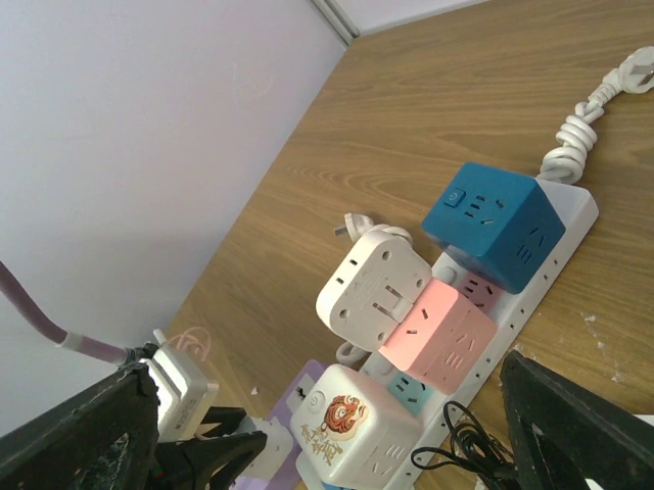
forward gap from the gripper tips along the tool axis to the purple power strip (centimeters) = 20.1
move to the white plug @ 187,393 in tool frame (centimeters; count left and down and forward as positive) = (7.8, 9.8, 9.0)
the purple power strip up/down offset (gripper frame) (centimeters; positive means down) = 23.5
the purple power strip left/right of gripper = left
